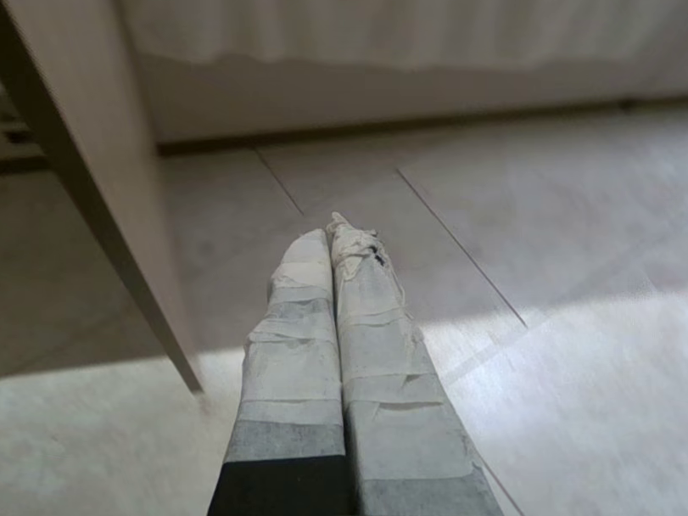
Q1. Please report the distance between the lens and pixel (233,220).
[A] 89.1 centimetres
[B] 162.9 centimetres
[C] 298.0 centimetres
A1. [A] 89.1 centimetres

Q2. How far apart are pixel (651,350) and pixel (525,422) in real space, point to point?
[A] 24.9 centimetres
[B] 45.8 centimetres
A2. [A] 24.9 centimetres

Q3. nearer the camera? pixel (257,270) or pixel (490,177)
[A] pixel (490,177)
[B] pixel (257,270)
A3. [B] pixel (257,270)

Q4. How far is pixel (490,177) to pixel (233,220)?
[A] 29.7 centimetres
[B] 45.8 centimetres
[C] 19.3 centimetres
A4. [B] 45.8 centimetres

